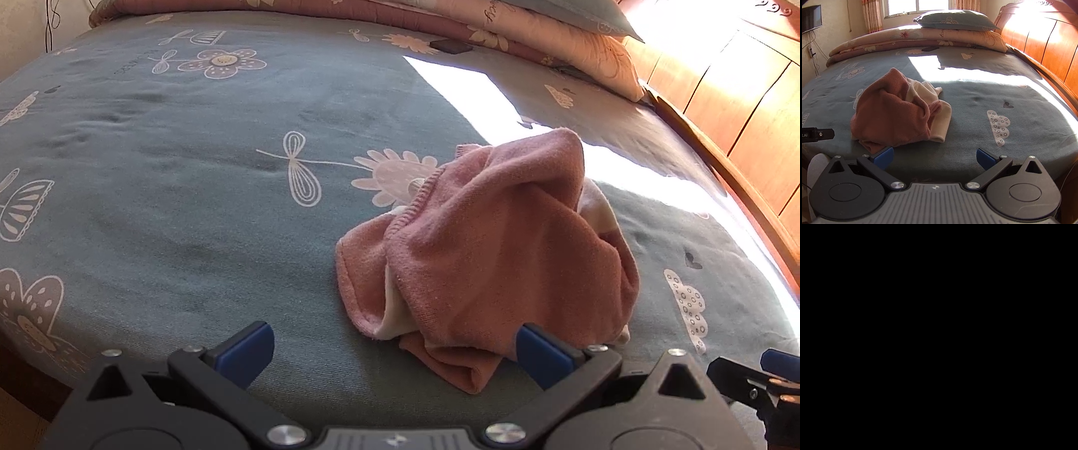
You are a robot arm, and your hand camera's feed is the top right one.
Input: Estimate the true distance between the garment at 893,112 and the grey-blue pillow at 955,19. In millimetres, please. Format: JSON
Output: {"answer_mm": 1011}
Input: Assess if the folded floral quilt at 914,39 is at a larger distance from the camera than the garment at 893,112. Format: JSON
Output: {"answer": true}
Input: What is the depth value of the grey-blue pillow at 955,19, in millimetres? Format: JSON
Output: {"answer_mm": 824}
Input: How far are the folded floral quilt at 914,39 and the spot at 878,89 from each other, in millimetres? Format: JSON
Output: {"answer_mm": 945}
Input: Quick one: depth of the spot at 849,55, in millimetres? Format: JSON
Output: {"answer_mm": 1032}
